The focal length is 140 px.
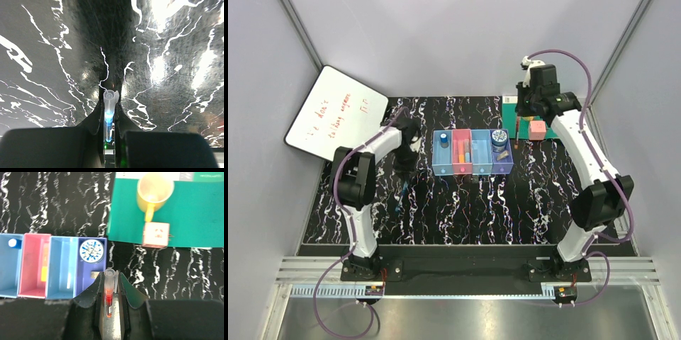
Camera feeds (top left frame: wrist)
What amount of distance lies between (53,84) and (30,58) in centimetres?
3.3

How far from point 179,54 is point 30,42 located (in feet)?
0.340

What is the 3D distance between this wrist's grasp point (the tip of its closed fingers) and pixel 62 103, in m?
0.057

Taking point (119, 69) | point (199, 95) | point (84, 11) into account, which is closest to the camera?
point (84, 11)

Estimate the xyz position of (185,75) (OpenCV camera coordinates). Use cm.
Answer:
(6.1, -0.8, 11.2)

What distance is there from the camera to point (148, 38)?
0.087 meters

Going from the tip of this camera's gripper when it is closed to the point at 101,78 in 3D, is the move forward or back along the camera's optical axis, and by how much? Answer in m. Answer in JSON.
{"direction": "back", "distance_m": 0.030}

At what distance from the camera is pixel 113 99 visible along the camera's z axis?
0.431 ft

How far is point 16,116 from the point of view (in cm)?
19.2

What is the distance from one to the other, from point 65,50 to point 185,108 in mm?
141

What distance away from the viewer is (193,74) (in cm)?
11.2

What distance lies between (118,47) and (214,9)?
0.183 ft

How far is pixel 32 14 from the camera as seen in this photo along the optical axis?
7.7 centimetres

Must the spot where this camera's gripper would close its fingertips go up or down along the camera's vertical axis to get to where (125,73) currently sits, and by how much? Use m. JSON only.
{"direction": "up", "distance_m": 0.029}

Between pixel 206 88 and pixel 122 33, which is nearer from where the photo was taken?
pixel 122 33

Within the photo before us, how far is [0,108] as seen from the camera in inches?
6.82

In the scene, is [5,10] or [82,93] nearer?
[5,10]

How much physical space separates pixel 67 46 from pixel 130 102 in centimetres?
8.9

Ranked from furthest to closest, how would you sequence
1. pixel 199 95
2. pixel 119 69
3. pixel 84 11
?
pixel 199 95
pixel 119 69
pixel 84 11

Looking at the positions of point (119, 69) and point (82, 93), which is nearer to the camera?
point (119, 69)

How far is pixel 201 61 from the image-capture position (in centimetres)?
10.0

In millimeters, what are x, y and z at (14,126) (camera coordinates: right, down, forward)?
(-161, 67, 222)

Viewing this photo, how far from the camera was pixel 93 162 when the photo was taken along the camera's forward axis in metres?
0.075

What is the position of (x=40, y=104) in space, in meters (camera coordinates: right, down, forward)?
(-0.085, 0.023, 0.160)

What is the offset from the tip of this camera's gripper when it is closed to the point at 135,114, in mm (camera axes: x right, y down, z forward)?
(30, 17, 22)

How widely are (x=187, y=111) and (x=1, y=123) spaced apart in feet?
0.893

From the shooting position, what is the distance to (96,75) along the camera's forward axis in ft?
0.381
